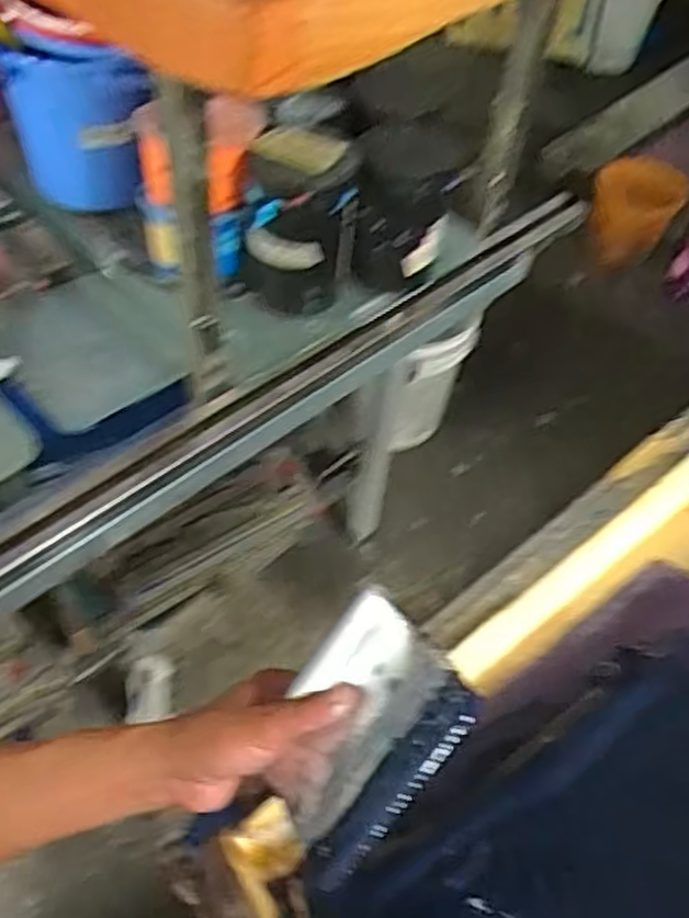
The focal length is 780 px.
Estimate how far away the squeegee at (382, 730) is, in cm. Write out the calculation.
Edge pixels: (475, 692), (310, 887)
Physical size ≈ 14.4 cm
Size in the image = √((475 − 310)² + (887 − 692)²) = 255 px
Distance = focal length × physical size / size in the image = 780 × 14.4 / 255 = 44.0 cm
